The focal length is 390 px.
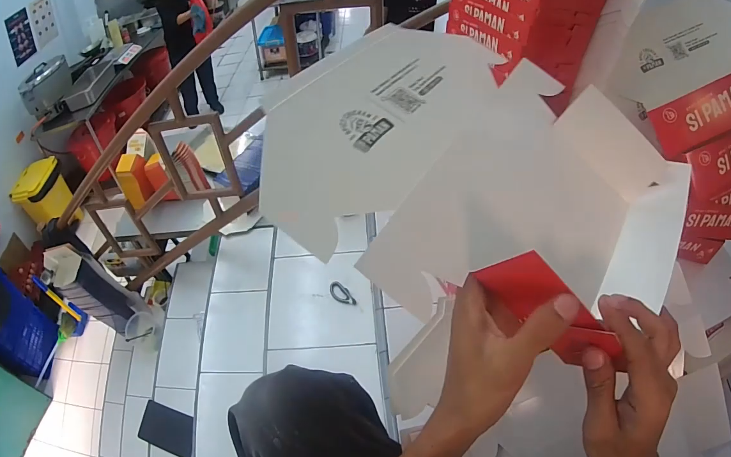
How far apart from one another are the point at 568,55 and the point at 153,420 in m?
1.573

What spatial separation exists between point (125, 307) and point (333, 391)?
66.17 inches

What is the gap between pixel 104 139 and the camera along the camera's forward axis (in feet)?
7.830

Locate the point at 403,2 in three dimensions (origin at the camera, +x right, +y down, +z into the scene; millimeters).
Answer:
(149, -1154, 1756)

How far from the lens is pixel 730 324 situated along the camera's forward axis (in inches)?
14.84

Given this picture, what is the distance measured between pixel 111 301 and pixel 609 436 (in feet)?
6.308

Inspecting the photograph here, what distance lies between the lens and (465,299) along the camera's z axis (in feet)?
0.756

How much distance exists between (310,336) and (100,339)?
1.850 metres

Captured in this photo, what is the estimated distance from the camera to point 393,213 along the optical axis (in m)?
0.235

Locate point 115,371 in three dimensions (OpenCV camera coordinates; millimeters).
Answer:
(-1327, 701, 1631)

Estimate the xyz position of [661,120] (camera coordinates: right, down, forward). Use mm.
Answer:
(320, -126, 330)

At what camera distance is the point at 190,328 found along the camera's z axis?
1361 mm

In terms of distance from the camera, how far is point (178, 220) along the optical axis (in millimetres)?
1466

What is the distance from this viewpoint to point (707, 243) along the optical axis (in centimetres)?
40.6

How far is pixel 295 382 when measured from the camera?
0.300m

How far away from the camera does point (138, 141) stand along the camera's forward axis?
1.455m
